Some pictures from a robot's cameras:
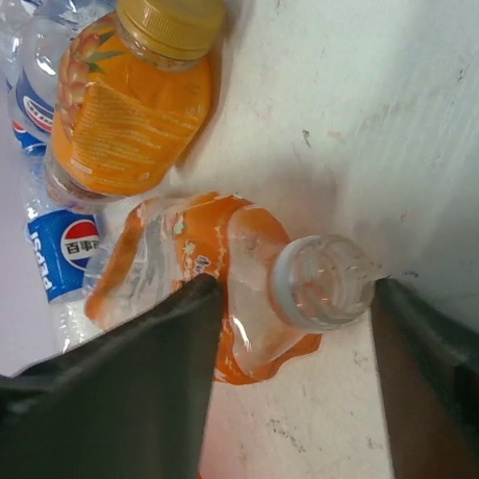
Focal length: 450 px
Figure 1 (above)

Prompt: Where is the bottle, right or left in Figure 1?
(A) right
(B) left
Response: (B)

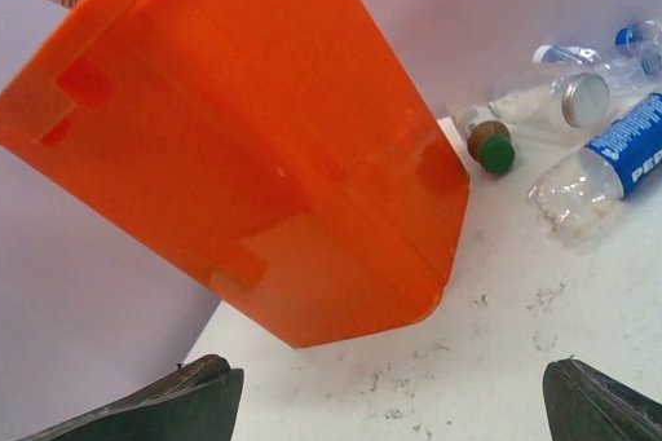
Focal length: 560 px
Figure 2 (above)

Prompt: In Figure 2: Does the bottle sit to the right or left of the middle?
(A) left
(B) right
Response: (B)

